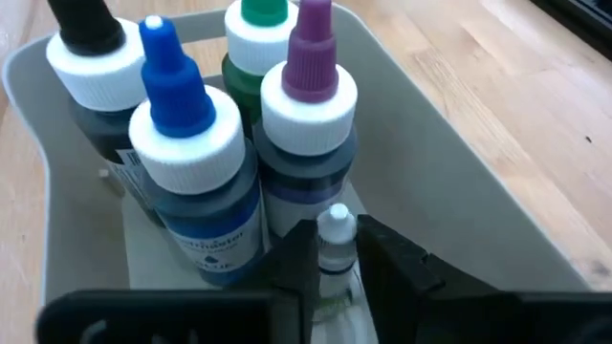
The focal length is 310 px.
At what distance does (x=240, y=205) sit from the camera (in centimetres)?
9.2

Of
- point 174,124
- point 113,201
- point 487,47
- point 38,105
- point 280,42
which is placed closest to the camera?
point 174,124

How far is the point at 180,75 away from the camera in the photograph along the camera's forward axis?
0.067 m

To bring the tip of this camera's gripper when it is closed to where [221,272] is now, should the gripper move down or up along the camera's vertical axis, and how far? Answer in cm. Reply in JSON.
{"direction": "down", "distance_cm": 2.1}

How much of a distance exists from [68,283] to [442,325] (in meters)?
0.114

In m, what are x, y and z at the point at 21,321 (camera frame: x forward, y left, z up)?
(0.134, 0.124, -0.064)

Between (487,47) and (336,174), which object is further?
(487,47)

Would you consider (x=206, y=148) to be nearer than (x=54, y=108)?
Yes

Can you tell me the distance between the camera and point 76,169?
5.12 inches

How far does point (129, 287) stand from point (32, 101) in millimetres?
87

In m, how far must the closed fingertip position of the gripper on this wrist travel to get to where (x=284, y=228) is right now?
0.026

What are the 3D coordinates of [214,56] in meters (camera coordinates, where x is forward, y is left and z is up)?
(0.246, 0.074, 0.093)

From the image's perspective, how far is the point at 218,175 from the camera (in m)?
0.082

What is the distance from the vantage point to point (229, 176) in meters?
0.085

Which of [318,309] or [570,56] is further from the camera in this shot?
[570,56]

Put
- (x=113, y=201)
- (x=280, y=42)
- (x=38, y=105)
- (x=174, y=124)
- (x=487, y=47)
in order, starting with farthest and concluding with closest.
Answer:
(x=487, y=47) → (x=113, y=201) → (x=38, y=105) → (x=280, y=42) → (x=174, y=124)

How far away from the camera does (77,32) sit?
0.087m

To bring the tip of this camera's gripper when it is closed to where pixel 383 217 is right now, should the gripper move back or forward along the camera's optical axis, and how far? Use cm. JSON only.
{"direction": "forward", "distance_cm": 5.5}

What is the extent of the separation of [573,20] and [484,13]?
8.5 centimetres

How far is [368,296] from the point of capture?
0.093 metres

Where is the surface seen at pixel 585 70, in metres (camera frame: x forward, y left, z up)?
(0.273, -0.246, 0.092)

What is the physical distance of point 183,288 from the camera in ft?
0.478

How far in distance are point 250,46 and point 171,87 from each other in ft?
0.127

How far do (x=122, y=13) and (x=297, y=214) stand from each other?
27.4cm

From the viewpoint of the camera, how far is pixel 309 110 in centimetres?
8.1

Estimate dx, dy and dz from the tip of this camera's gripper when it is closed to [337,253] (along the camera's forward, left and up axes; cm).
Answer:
(-1.1, 0.1, -0.7)
